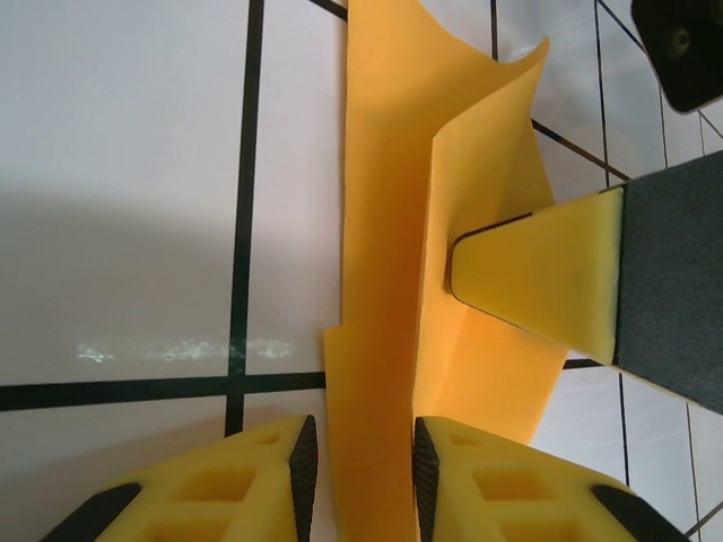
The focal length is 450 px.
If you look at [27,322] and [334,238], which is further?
[334,238]

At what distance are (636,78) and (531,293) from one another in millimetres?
258

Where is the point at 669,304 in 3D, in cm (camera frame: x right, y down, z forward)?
(6.0, 0.6, 8.6)

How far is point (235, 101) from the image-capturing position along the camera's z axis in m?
0.101

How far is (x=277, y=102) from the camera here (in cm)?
10.8

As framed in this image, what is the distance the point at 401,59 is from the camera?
0.136 metres

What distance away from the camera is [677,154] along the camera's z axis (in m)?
0.318

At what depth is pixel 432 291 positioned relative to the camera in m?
0.115

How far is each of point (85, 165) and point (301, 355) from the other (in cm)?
5.9

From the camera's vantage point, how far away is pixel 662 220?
8.6 cm

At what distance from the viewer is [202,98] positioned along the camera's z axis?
0.096m

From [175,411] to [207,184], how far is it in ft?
0.153

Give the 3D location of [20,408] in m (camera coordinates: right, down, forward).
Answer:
(-0.055, 0.022, 0.071)

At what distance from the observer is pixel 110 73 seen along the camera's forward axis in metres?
0.085

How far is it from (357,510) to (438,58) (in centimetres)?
13.7

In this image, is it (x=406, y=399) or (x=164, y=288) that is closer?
(x=164, y=288)

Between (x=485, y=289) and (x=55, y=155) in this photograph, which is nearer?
(x=55, y=155)

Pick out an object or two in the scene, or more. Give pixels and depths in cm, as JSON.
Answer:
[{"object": "sheet", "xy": [384, 203], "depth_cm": 12.4}]
